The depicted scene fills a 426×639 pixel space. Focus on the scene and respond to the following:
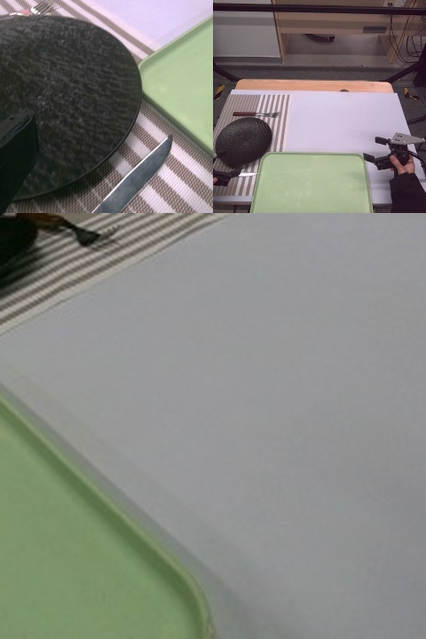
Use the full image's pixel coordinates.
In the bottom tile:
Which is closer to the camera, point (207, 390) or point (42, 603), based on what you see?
point (42, 603)

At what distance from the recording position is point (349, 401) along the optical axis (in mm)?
244

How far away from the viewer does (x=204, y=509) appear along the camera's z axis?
20.3 centimetres

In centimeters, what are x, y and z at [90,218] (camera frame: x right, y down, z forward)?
(-13.0, -21.9, 52.2)

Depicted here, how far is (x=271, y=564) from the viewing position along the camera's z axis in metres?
0.180

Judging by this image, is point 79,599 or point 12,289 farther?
point 12,289

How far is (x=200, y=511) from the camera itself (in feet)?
0.663

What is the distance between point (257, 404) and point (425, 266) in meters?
0.167

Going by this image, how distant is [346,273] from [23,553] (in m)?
0.269

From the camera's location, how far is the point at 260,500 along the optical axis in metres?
0.203

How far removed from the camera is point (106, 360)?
0.985 feet

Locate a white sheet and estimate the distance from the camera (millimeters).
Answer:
(360,344), 279 millimeters

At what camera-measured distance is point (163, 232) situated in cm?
45.4

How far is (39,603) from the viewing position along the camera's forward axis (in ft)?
0.565

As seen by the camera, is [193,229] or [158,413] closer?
[158,413]

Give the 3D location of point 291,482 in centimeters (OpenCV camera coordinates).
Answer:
(3.2, 2.3, 20.9)

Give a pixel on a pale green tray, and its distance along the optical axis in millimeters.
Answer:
[39,543], 193 millimeters

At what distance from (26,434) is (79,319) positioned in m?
0.133

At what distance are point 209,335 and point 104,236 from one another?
23.1 cm
